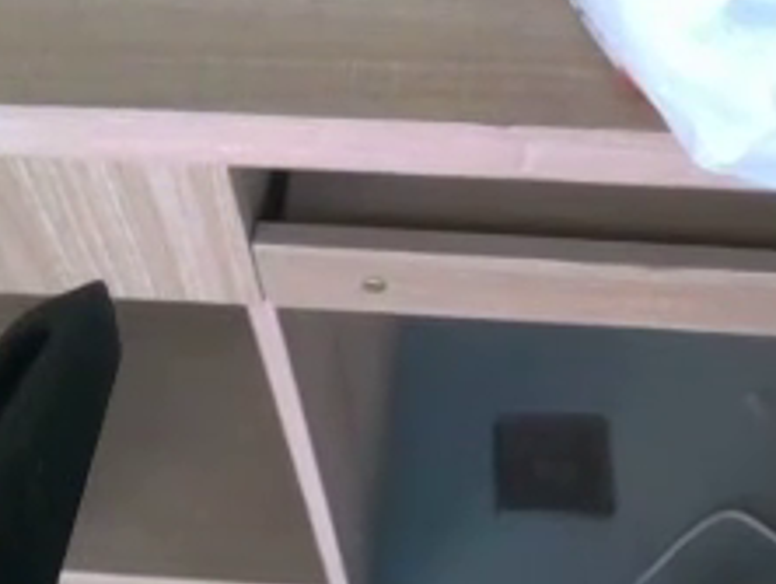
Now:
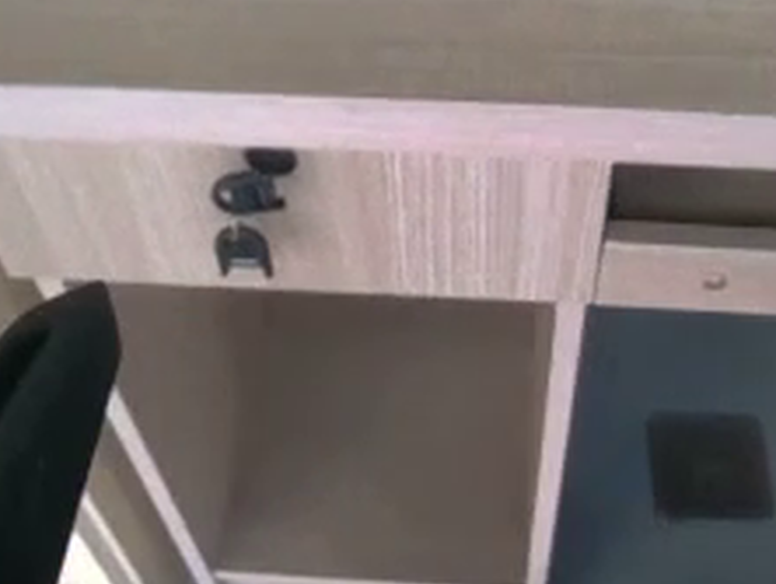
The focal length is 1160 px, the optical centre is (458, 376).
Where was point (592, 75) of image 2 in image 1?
[178, 78]
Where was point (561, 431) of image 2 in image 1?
[302, 431]
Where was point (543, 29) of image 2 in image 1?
[143, 33]
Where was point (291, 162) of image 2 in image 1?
out of view
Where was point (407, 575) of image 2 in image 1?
[221, 574]
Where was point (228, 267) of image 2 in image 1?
out of view
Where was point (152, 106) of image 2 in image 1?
out of view
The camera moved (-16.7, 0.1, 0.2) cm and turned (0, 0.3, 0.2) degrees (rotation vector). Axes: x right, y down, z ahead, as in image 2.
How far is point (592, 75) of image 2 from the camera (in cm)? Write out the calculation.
In image 1: (178, 78)
Lens distortion: small
With the camera's turn undone = (178, 78) rotated by (0, -0.3, -0.2) degrees = (171, 79)
Shift in x = 171 − 592 = -421 px
Pixels from centre = 171 − 458 = -287 px
Depth = (focal length × move right − pixels from centre × move ahead) / shift = (1160 × (-16.7) − (-287) × 0.2) / (-421) = (-19372 − (-57.4)) / (-421) = -19314.6 / (-421) = 45.9 cm
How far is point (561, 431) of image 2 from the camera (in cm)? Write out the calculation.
In image 1: (302, 431)
Lens distortion: small
With the camera's turn undone = (302, 431) rotated by (0, -0.3, -0.2) degrees = (296, 432)
Shift in x = 296 − 561 = -265 px
Pixels from centre = 296 − 458 = -162 px
Depth = (focal length × move right − pixels from centre × move ahead) / shift = (1160 × (-16.7) − (-162) × 0.2) / (-265) = (-19372 − (-32.4)) / (-265) = -19339.6 / (-265) = 73.0 cm
